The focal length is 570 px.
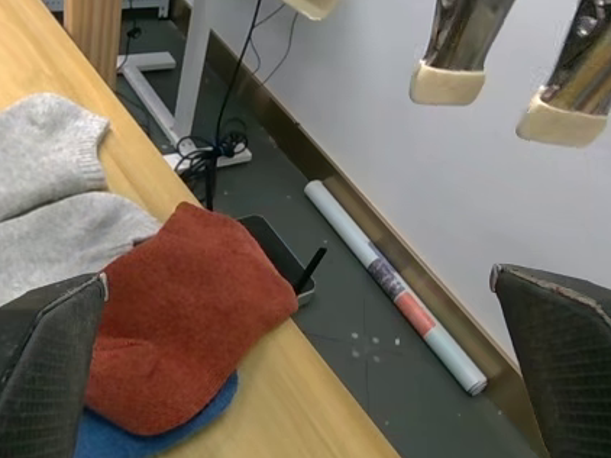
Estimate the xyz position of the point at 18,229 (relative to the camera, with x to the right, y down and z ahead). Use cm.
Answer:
(-16.2, 0.1, 30.5)

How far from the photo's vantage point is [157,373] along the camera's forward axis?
0.271 m

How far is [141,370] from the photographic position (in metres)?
0.268

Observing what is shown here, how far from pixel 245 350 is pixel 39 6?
0.396 metres

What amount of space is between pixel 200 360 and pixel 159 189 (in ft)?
0.450

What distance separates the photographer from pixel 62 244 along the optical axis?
310 millimetres

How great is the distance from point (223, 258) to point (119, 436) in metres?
0.122

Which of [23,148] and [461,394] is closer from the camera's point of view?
[23,148]

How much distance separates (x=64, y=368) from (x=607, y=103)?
150mm

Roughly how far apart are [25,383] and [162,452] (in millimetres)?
211

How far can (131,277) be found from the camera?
0.296 m

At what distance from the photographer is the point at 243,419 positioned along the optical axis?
0.279m

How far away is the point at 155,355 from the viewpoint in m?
0.277

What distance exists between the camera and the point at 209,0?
3.737 feet

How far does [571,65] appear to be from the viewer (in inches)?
6.09

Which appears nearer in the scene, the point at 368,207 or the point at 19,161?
the point at 19,161

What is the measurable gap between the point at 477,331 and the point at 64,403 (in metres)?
1.148

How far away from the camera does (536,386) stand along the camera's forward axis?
93 millimetres

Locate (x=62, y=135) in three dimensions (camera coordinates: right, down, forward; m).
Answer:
(-0.165, -0.064, 0.372)

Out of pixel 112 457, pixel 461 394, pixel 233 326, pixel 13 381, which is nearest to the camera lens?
pixel 13 381

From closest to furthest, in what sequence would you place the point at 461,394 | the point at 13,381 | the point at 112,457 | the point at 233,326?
the point at 13,381 < the point at 112,457 < the point at 233,326 < the point at 461,394

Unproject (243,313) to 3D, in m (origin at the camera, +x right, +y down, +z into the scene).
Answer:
(-0.035, 0.048, 0.317)
